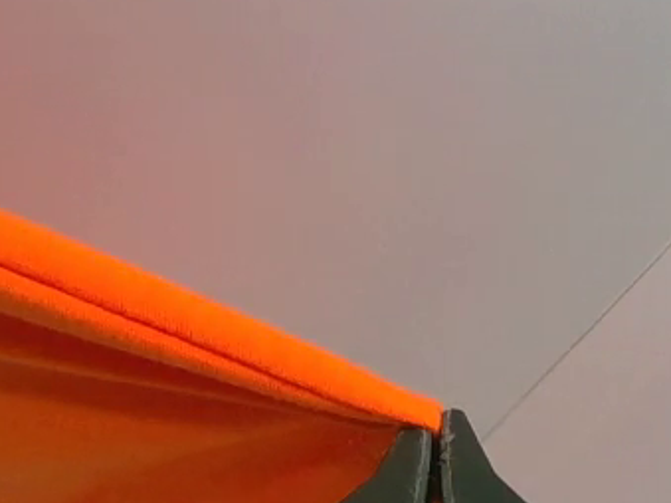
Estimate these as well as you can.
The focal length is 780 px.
Looking at pixel (165,197) and pixel (418,434), the one further back is pixel (165,197).
In the depth comparison of pixel (115,94) and pixel (386,321), the closer one is pixel (115,94).
Between pixel (244,365) and pixel (210,426), the greater distance from the camera belongs to pixel (210,426).
The camera's distance to pixel (198,193) comes out to 0.378 meters.
